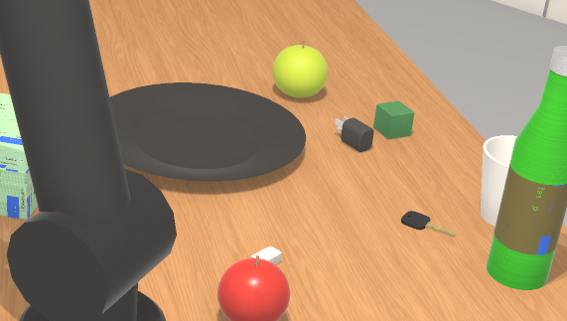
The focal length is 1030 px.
Relative to the camera, the key at pixel [423, 223] sits at a depth of one hundred six centimetres.
Of the pair the plate at pixel [204, 131] and point [82, 304], the one farther out is the plate at pixel [204, 131].
The estimated depth of the charger at pixel [355, 133] from the camera is one hundred eighteen centimetres.
Point [140, 156] is at a depth of one hundred eleven centimetres.
The camera sees point [92, 266] at a depth of seventy-three centimetres.
Of point [131, 196] and the block at pixel [393, 119], the one farther from the camera is the block at pixel [393, 119].
